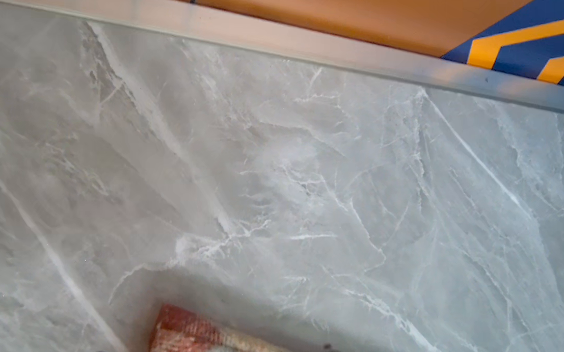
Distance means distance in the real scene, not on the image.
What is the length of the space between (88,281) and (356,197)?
5.87 inches

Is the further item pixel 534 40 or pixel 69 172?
pixel 534 40

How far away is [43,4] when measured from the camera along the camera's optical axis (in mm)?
154

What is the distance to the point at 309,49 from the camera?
0.778ft

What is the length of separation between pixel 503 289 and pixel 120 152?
0.249 metres

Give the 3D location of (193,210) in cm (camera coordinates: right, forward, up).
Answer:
(-4.5, 16.8, -1.6)

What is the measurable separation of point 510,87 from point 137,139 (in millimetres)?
310

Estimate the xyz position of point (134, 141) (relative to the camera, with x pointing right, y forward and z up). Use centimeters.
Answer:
(-7.3, 16.0, 1.6)

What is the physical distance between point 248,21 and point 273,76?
1.81 inches

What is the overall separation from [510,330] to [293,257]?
156 mm

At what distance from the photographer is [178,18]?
19.7cm

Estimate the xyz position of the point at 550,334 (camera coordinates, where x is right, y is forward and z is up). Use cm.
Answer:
(17.0, 26.5, -9.7)

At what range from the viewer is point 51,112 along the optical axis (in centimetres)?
14.4

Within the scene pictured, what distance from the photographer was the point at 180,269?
0.524ft

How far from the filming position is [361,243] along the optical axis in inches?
8.28

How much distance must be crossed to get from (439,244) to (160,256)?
172mm

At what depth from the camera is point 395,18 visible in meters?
0.253

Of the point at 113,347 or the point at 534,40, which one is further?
the point at 534,40

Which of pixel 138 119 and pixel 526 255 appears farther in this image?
pixel 526 255

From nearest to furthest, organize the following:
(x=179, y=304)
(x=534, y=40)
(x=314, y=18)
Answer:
(x=179, y=304) < (x=314, y=18) < (x=534, y=40)

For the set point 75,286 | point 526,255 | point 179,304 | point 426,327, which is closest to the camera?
point 75,286

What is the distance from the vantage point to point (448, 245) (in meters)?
0.240

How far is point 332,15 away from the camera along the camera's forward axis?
0.241 m
